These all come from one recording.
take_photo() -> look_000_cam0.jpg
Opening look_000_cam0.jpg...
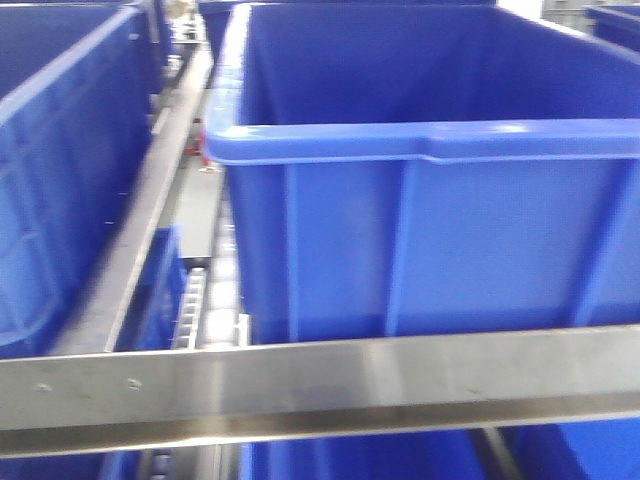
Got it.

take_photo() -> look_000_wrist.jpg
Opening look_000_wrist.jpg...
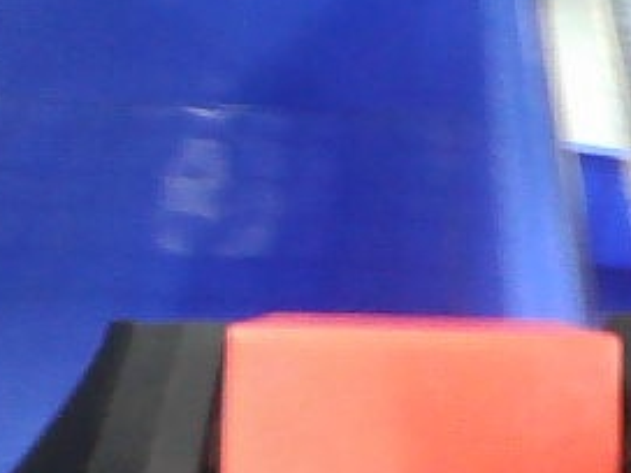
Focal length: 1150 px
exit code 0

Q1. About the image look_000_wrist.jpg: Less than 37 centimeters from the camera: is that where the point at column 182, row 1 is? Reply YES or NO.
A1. NO

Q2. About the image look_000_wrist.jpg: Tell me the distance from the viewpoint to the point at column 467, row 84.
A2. About 63.8 centimeters

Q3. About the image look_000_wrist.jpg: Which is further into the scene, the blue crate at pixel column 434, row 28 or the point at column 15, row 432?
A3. The blue crate at pixel column 434, row 28

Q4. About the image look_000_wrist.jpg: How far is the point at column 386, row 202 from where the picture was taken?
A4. About 60.7 centimeters

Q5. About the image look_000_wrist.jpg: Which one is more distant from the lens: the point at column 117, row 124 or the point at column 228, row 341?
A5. The point at column 117, row 124

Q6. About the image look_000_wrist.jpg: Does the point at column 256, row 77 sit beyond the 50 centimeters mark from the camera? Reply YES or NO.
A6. YES

